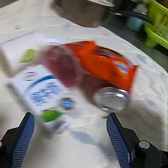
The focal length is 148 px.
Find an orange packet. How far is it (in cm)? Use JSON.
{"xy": [105, 67], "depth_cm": 21.3}
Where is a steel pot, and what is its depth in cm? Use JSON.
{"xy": [83, 9], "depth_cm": 42.5}
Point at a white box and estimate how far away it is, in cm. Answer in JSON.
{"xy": [19, 53], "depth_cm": 23.4}
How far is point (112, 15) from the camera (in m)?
0.639
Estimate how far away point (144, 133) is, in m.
0.246
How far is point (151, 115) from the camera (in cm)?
28.0
